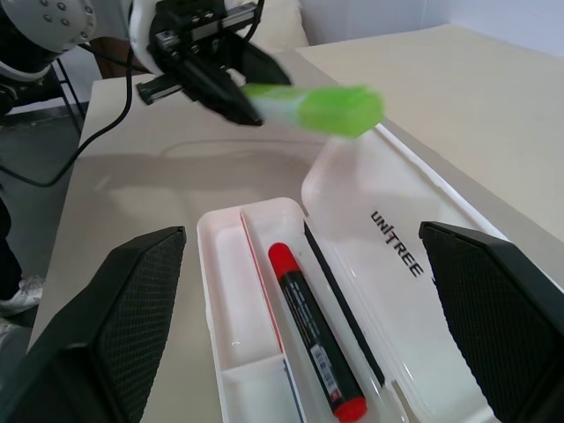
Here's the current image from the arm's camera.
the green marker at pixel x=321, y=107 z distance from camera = 16.6 cm
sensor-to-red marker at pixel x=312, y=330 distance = 20.1 cm
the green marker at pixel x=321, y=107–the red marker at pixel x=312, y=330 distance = 12.4 cm
